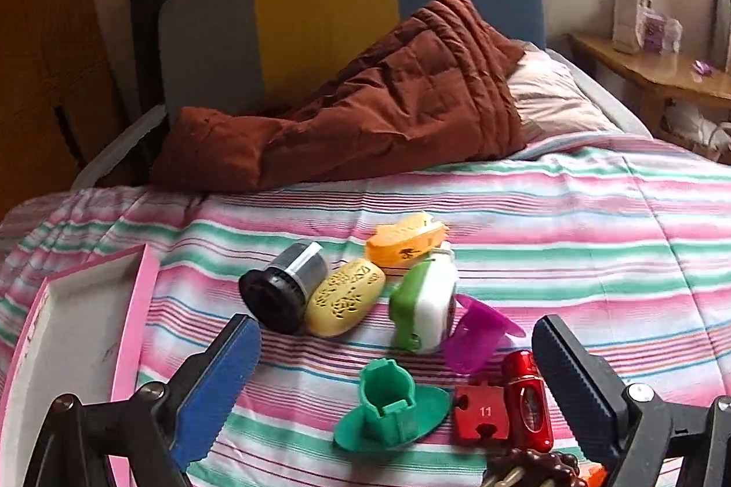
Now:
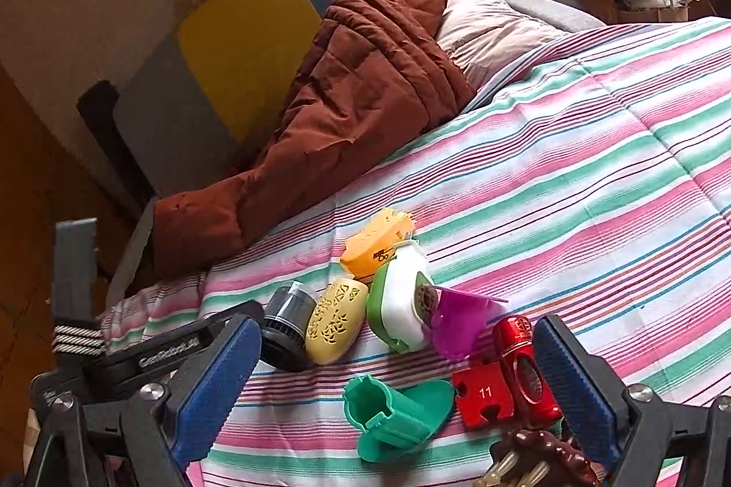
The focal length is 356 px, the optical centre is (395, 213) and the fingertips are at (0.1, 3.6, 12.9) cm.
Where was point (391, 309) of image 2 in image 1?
[425, 305]
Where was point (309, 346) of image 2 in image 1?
[312, 313]
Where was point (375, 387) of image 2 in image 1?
[400, 374]
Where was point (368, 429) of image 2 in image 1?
[383, 413]
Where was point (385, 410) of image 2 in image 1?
[407, 399]
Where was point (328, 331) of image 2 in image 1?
[338, 305]
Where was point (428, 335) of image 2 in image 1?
[442, 342]
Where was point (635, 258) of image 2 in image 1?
[630, 339]
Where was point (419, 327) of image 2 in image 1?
[441, 331]
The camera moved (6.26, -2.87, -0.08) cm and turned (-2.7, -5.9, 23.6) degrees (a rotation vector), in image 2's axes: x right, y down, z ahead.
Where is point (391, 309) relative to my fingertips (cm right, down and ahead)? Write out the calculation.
In image 1: (425, 305)
Lens distortion: small
Without the rotation = (425, 305) rotated by (2.7, 5.9, -23.6) degrees = (492, 262)
Parallax in x = 492 − 391 = 101 px
Pixels from centre = 492 − 395 = 97 px
Depth = (focal length × move right − pixels from centre × move ahead) / parallax = (356 × 6.26 − 97 × (-0.08)) / 101 = (2228.56 − (-7.76)) / 101 = 2236.32 / 101 = 22.1 cm
Right of the camera = (x − centre x) × depth / focal length = (391 − 395) × 22.1 / 356 = -0.2 cm
Down from the camera = (y − centre y) × depth / focal length = (309 − 213) × 22.1 / 356 = 6.0 cm
From the fingertips = (right, down, depth) − fingertips = (-0.2, 6.0, 22.1) − (0.1, 3.6, 12.9) = (-0.3, 2.4, 9.2) cm
Is that point where the fingertips would close? no
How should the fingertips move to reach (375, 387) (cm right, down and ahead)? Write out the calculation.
In image 1: (400, 374)
Lens distortion: significant, but it mostly cancels in the depth
Without the rotation = (400, 374) rotated by (2.7, 5.9, -23.6) degrees = (496, 334)
Parallax in x = 496 − 375 = 121 px
Pixels from centre = 496 − 395 = 101 px
Depth = (focal length × move right − pixels from centre × move ahead) / parallax = (356 × 6.26 − 101 × (-0.08)) / 121 = (2228.56 − (-8.08)) / 121 = 2236.64 / 121 = 18.5 cm
Right of the camera ≈ -1.2 cm
Down from the camera ≈ 9.9 cm
From the fingertips = (right, down, depth) − fingertips = (-1.2, 9.9, 18.5) − (0.1, 3.6, 12.9) = (-1.3, 6.3, 5.6) cm
Is that point where the fingertips would close? no
